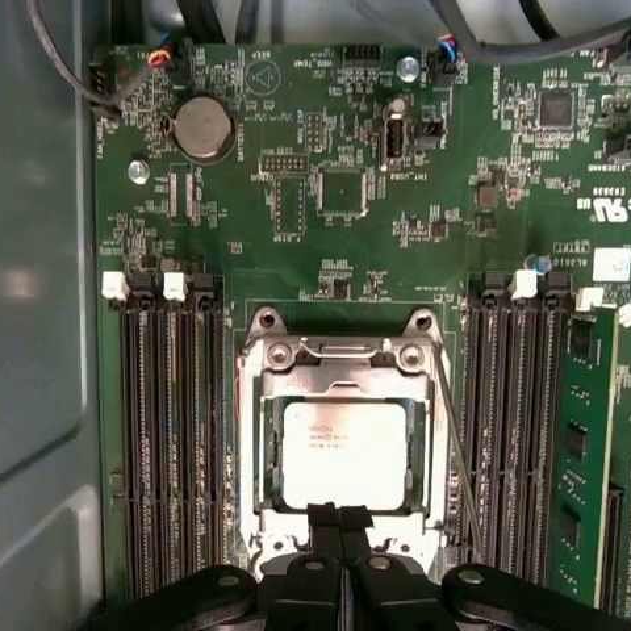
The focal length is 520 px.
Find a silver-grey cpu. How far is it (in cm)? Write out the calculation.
Location: (343, 454)
Edge pixels: (281, 454), (406, 456)
Apparent span = sqrt((406 - 281)**2 + (456 - 454)**2) = 125 px
Actual span ~ 4.4 cm
Depth = focal length * actual span / apparent span = 520 * 4.4 / 125 = 18.3 cm
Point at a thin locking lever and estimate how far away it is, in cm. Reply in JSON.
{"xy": [455, 448], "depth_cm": 18.9}
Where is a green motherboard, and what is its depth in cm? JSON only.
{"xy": [321, 197], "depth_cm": 18.4}
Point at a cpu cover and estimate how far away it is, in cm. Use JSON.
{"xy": [341, 372], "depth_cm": 18.2}
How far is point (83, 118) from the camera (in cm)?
17.9
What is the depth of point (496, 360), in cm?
18.4
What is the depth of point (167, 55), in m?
0.163
